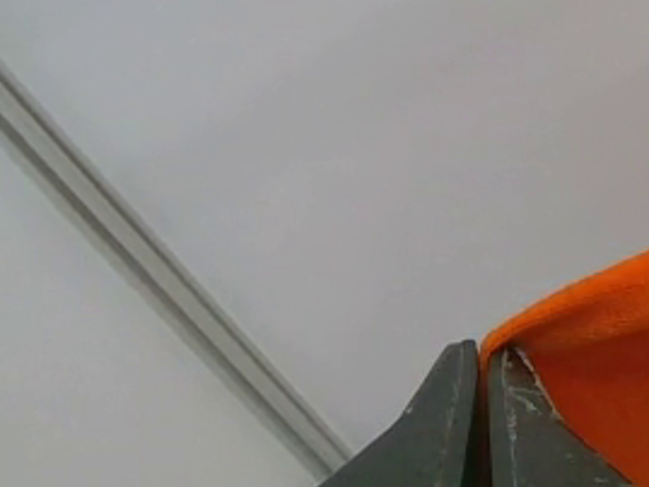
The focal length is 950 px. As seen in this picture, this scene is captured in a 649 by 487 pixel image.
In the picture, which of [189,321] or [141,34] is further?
[189,321]

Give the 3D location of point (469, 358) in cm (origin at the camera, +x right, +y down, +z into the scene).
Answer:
(2.1, 1.6, 13.3)

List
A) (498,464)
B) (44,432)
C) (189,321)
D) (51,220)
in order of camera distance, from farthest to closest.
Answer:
(189,321)
(51,220)
(44,432)
(498,464)

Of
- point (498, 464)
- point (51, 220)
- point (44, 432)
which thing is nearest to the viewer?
point (498, 464)

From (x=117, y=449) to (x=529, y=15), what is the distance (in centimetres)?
41.9

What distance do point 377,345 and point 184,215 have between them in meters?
0.196

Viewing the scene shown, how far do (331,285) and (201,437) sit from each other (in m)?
0.157

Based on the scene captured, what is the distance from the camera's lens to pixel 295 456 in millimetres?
852

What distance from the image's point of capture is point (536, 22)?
2.145 feet

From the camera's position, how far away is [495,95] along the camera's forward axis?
68.7 cm

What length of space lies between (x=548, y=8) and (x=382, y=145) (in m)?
0.161

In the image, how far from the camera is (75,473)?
679 mm

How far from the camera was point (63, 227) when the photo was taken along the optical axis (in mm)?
743

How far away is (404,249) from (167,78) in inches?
8.74

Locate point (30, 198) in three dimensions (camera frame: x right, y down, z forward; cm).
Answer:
(-20.8, -3.2, 72.8)

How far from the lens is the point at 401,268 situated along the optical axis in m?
0.778

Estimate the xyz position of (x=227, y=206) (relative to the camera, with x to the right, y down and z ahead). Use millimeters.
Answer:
(-72, -29, 763)

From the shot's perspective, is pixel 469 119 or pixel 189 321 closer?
pixel 469 119

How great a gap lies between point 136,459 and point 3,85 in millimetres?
282

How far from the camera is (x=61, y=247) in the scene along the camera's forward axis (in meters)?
0.734

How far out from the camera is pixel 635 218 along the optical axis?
2.388 ft

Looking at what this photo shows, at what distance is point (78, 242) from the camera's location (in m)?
0.749
